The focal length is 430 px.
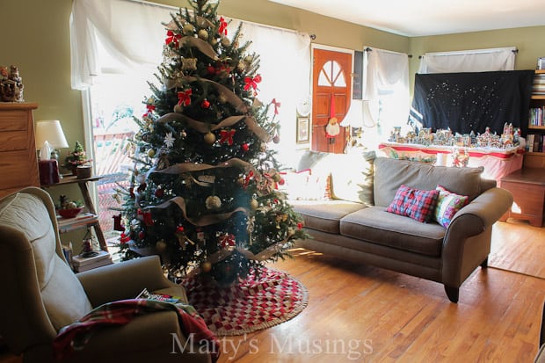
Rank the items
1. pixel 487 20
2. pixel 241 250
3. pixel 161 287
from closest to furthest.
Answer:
1. pixel 161 287
2. pixel 241 250
3. pixel 487 20

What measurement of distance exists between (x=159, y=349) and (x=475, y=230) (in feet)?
6.97

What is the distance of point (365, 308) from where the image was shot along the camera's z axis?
9.49 feet

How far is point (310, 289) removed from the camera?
318 cm

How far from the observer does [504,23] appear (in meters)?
6.04

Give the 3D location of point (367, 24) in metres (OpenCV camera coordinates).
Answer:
(1.35, -2.22, 6.02)

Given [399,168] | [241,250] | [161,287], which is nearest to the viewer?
[161,287]

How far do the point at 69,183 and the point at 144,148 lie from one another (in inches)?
27.2

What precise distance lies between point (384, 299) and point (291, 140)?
2.52 meters

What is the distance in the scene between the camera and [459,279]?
2.89m

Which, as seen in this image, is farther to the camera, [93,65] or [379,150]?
[379,150]

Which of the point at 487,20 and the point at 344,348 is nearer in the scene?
the point at 344,348

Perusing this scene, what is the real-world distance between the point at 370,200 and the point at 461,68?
4152 millimetres

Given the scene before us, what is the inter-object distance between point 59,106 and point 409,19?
457cm

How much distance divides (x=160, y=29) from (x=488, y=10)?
391 centimetres

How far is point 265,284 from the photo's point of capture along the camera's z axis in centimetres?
319

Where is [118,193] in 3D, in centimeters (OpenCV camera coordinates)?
(-102, 8, 281)

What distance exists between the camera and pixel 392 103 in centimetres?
722

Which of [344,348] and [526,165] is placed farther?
[526,165]

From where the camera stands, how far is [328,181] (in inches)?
158

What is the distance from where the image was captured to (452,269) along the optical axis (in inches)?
114

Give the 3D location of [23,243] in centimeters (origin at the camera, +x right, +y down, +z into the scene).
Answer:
(-87, 22, 149)

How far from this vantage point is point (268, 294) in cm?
307
